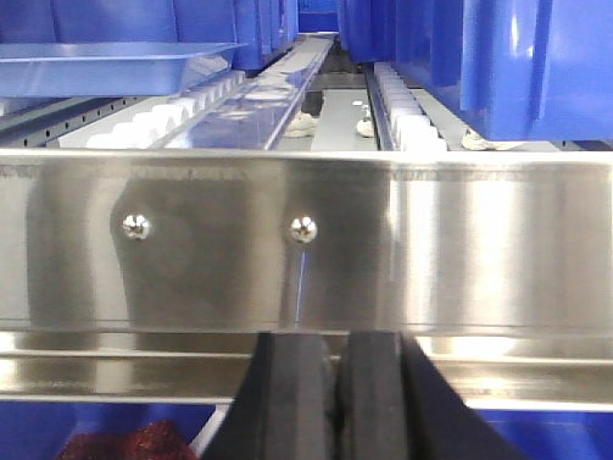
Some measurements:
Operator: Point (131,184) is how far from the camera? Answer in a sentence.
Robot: Point (131,184) sits about 20.9 cm away.
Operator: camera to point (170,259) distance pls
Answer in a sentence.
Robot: The camera is 21.9 cm from point (170,259).
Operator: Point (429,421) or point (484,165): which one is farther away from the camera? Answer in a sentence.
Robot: Point (484,165) is deeper.
